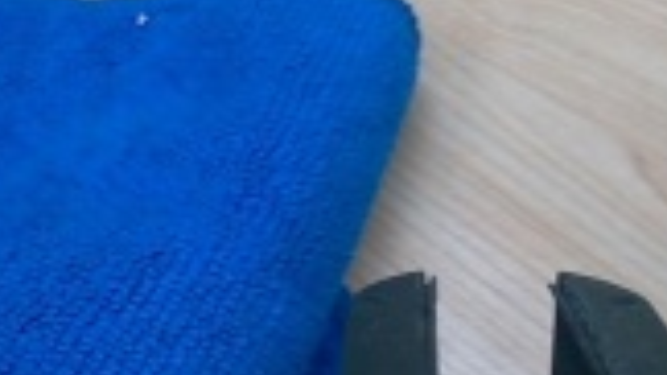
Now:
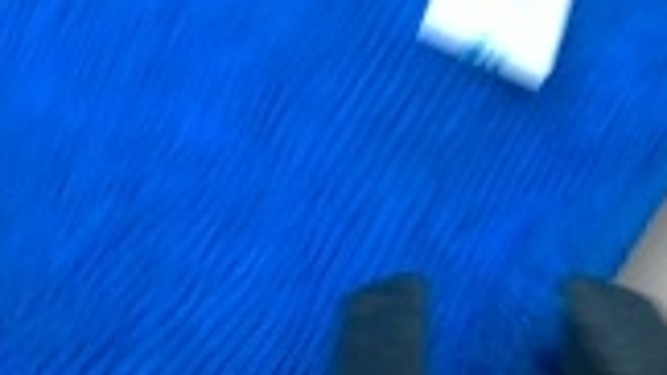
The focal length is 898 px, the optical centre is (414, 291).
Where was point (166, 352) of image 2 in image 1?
out of view
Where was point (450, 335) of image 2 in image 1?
out of view
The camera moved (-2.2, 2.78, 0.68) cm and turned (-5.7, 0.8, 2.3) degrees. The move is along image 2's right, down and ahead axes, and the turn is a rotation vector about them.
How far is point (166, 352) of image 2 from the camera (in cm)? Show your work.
In image 1: out of view, so can't triangulate
Estimated depth ~ 10.8 cm
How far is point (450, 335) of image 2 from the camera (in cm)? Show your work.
In image 1: out of view, so can't triangulate
Estimated depth ~ 11.3 cm
